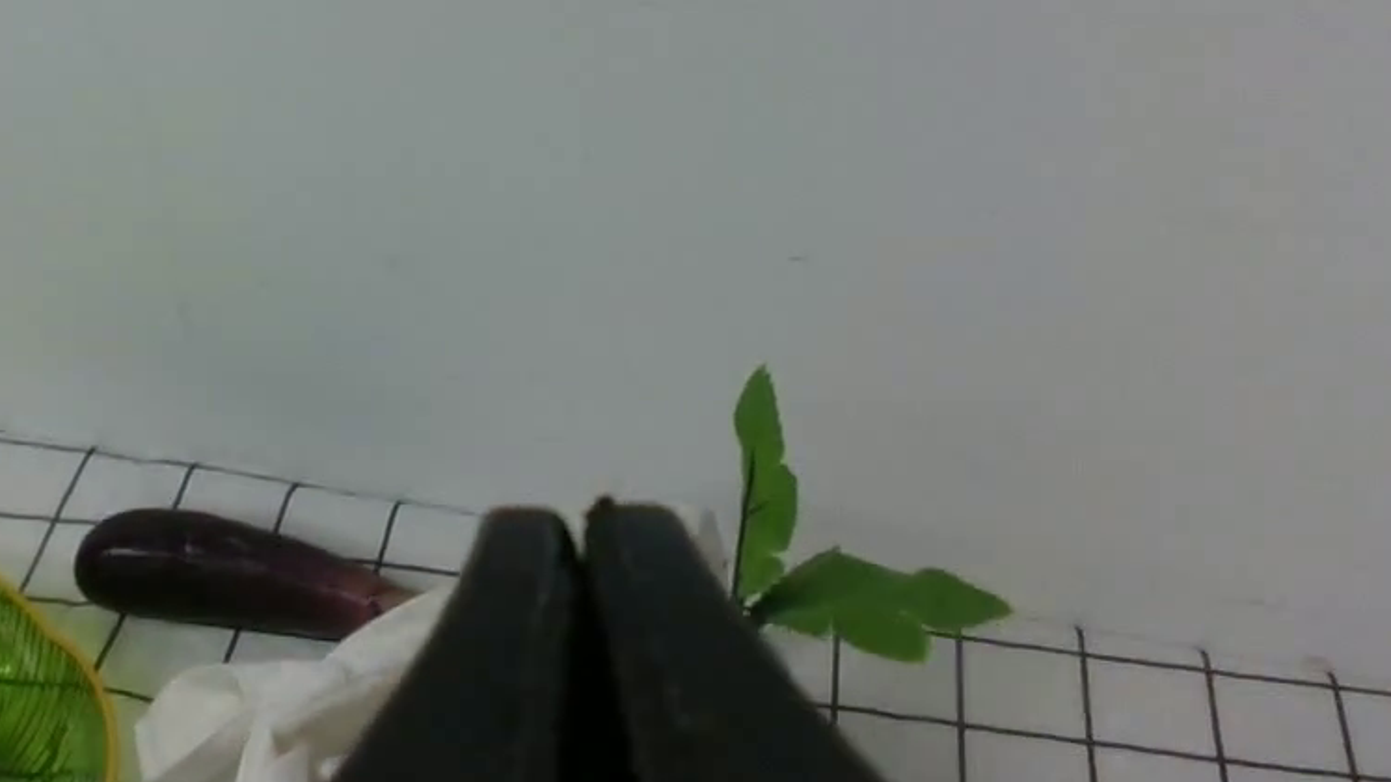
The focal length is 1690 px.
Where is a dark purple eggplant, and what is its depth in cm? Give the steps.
Location: (170, 565)
Endpoints: (237, 628), (250, 525)
Apparent span = sqrt((250 - 237)^2 + (628 - 525)^2) = 104 px
True span ≈ 4.0 cm
Distance from the camera = focal length * true span / apparent span = 1690 * 4.0 / 104 = 65.0 cm
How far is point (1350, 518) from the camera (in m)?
0.616
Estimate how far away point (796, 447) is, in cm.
65.9
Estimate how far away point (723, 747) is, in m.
0.083
